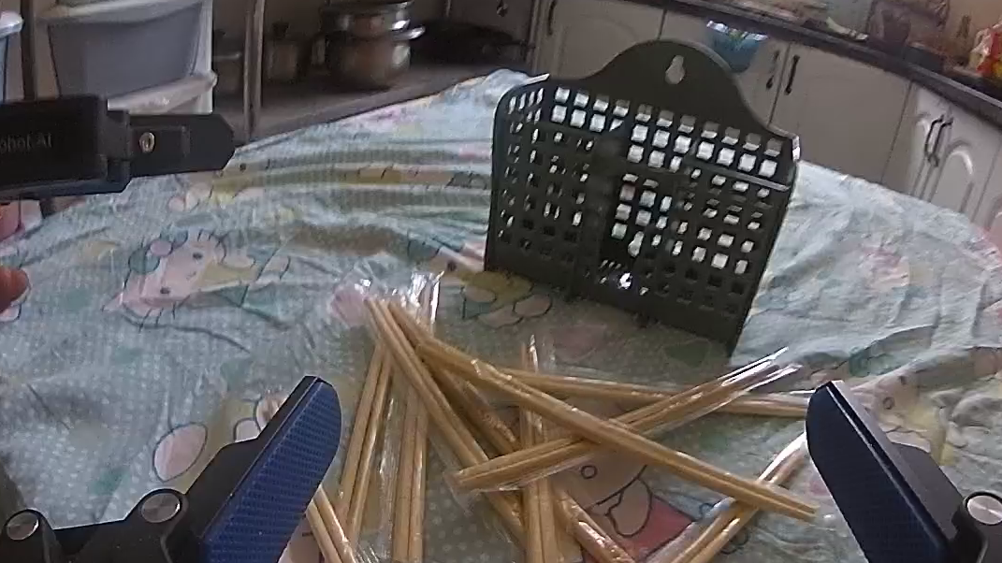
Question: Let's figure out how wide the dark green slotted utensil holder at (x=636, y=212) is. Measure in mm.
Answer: Roughly 176 millimetres.

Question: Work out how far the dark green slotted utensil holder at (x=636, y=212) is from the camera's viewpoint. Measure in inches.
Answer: Roughly 13.2 inches.

